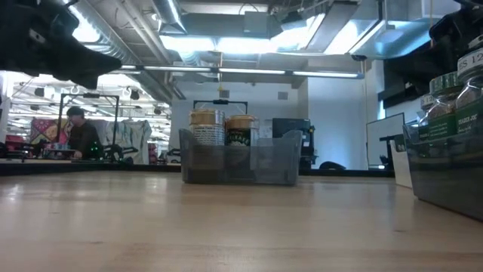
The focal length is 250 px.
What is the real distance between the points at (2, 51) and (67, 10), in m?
0.109
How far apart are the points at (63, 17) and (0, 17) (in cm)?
8.6
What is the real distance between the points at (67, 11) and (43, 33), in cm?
5.7
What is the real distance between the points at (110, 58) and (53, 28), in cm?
9.4
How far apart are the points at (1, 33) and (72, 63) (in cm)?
10.7
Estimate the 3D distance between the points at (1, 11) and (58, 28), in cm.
7.3
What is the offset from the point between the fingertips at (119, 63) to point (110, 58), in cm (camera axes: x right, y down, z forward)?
-1.0, -0.6, -0.9
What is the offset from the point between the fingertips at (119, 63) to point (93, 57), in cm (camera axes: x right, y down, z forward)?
-3.1, -0.4, -1.8
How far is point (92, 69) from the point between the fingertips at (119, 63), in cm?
4.0
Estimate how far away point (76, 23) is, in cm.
41.3
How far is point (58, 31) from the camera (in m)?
0.389
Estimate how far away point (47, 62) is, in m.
0.365
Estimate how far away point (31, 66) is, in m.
0.368
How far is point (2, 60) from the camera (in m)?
0.361
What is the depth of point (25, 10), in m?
0.298
